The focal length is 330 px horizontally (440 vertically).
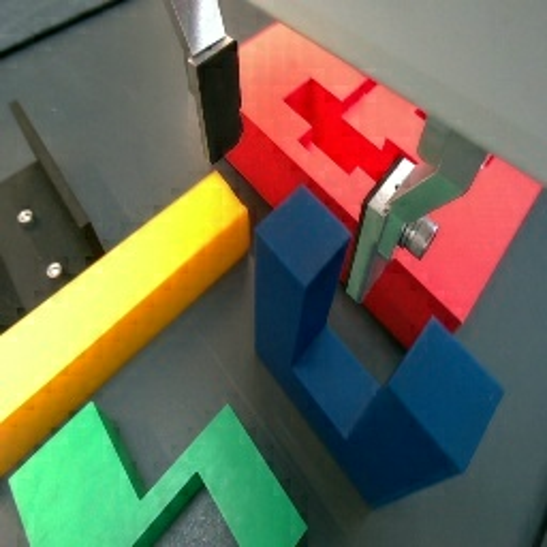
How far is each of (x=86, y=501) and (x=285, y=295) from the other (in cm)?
12.3

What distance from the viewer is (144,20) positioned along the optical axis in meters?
0.394

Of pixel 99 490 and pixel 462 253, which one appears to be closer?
pixel 99 490

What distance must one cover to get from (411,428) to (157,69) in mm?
357

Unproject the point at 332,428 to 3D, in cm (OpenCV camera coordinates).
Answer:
(3.5, 6.3, 18.0)

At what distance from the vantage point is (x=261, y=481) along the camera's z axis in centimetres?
16.6

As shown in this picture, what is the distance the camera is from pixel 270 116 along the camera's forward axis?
245mm

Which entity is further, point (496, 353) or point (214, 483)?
point (496, 353)

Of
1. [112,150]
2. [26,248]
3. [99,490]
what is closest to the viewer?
[99,490]

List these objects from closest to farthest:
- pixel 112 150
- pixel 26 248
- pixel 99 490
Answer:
pixel 99 490
pixel 26 248
pixel 112 150

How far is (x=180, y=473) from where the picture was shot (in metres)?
0.167

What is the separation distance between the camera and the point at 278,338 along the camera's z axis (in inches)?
7.06

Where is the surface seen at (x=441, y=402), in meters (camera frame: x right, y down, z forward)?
(0.060, 0.034, 0.114)

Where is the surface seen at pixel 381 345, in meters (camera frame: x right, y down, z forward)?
(0.079, 0.038, 0.232)

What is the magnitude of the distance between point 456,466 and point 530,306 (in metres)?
0.199

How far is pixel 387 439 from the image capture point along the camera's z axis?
135 mm

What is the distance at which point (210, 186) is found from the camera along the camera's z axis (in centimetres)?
23.7

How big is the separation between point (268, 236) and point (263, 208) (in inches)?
5.52

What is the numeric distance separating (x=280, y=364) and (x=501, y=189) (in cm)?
17.2

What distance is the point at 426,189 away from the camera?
97mm

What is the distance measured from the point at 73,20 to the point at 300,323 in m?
0.413

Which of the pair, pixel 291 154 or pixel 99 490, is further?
pixel 291 154

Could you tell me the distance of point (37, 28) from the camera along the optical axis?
36.7 centimetres
